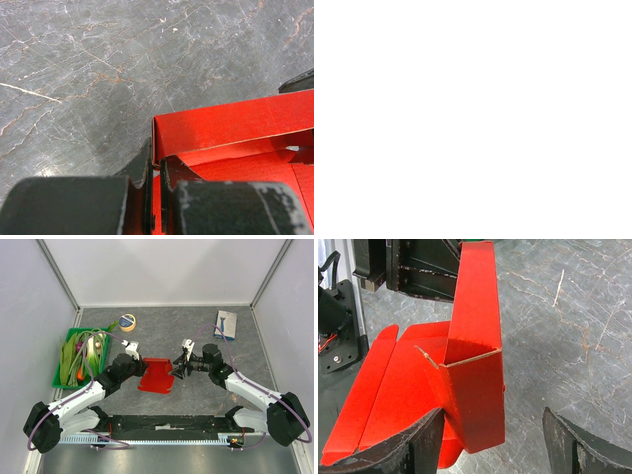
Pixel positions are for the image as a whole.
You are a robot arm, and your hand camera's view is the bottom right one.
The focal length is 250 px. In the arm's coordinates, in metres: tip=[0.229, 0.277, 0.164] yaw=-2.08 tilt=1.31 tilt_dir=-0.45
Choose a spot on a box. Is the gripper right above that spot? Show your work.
Box: at (478, 395)
Where the gripper would land: (492, 413)
Gap right in the picture ~ 0.001 m
Gap up in the picture ~ 0.000 m
Picture right, in the arm's axes = (cos(yaw), sin(yaw)) = (cos(-2.08), sin(-2.08)) = (-0.487, -0.873)
Picture up, in the arm's axes = (-sin(yaw), cos(yaw)) = (0.873, -0.487)
Move = gap right * picture right + gap up * picture up = 0.001 * (-0.487, -0.873) + 0.000 * (0.873, -0.487) = (0.000, -0.001) m
New position = tip + move = (0.229, 0.277) + (0.000, -0.001) = (0.229, 0.276) m
Length of the move = sqrt(0.000**2 + (-0.001)**2) = 0.001 m
Lined up (within 0.02 m)? 0.001 < 0.02, so yes
